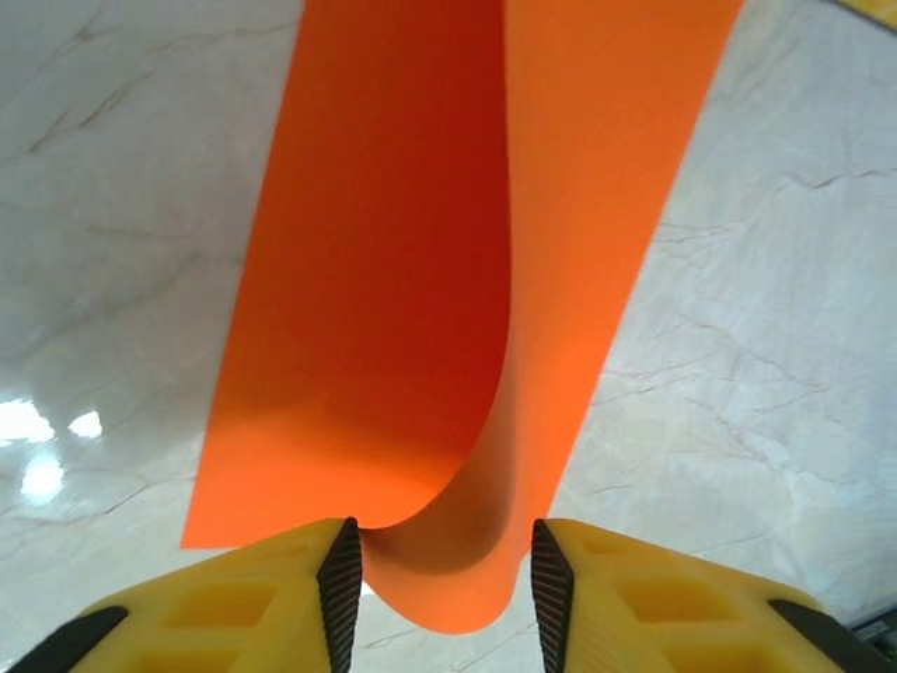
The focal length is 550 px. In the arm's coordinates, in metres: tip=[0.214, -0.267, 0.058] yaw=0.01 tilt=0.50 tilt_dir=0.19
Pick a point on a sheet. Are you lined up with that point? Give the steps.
Sheet: at (407, 279)
Going straight down, the gripper lands at: (358, 435)
Gap right in the image: about 0.012 m
Gap up in the image: about 0.036 m
Image right, in the arm's axes = (cos(yaw), sin(yaw)) = (cos(0.01), sin(0.01)) = (1.000, 0.010)
Image up, in the arm's axes = (-sin(yaw), cos(yaw)) = (-0.010, 1.000)
Move = gap right * image right + gap up * image up = 0.012 * (1.000, 0.010) + 0.036 * (-0.010, 1.000) = (0.012, 0.036) m
New position = tip + move = (0.214, -0.267) + (0.012, 0.036) = (0.226, -0.231) m
Length of the move = sqrt(0.012^2 + 0.036^2) = 0.038 m
Lined up (within 0.02 m)? 0.038 >= 0.02, so no
